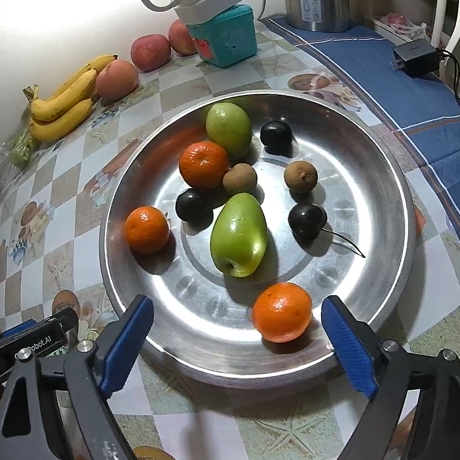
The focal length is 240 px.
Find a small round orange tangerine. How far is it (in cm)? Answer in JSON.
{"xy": [146, 227], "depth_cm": 16.2}
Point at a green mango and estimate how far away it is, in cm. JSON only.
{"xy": [237, 244], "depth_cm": 13.8}
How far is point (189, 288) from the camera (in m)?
0.170
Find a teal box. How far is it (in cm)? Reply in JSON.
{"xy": [225, 40], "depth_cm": 23.1}
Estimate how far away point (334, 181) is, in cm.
17.6
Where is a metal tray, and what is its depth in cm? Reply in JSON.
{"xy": [203, 334], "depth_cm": 15.0}
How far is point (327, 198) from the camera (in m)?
0.173
